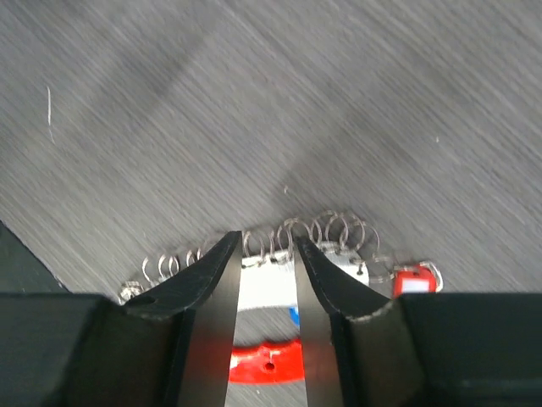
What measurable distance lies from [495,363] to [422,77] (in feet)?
0.549

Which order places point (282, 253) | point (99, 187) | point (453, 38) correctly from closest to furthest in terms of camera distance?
point (453, 38) < point (282, 253) < point (99, 187)

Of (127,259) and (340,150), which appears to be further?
(127,259)

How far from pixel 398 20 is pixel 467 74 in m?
0.043

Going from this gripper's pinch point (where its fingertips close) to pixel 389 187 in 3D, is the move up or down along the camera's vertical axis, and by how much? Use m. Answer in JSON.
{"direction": "up", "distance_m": 0.026}

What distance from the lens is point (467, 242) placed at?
0.584 ft

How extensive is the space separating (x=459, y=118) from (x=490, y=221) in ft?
0.187

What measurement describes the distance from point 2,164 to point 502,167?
1.047ft

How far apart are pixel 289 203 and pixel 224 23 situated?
0.353 feet

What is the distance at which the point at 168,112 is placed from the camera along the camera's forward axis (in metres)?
0.201

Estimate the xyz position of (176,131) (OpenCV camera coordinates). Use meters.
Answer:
(-0.058, -0.044, 0.202)

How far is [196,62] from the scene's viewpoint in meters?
0.191

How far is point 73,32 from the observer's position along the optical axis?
0.204 m

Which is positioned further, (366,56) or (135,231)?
(135,231)

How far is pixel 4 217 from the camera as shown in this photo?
24.6cm

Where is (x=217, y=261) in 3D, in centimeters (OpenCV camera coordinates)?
(-1.8, 1.9, 10.8)

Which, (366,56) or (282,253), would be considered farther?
(282,253)

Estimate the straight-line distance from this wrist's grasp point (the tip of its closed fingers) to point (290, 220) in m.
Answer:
0.051

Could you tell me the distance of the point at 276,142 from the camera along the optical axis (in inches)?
7.49

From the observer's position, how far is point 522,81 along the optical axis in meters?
0.158

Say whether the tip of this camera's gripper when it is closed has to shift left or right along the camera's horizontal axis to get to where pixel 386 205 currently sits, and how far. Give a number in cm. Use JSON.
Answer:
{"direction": "right", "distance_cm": 6.6}

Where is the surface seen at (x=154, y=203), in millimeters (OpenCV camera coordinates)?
(-77, 1, 216)

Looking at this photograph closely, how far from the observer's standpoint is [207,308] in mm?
73

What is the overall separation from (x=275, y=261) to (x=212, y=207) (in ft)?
0.168

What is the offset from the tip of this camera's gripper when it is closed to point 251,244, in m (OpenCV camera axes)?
(-0.010, 0.008, 0.057)

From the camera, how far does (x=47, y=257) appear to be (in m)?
0.245

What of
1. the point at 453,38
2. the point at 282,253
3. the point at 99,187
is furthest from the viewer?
the point at 99,187
